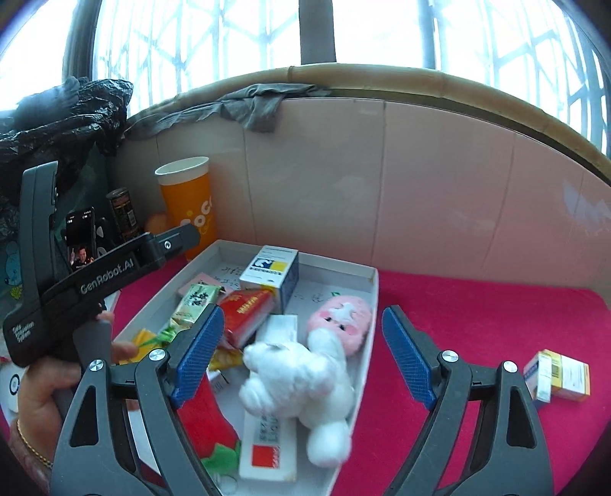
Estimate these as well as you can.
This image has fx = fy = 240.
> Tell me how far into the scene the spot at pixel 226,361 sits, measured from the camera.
7.3 inches
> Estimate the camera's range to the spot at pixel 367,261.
14.2 inches
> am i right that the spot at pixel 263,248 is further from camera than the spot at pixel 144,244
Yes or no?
Yes
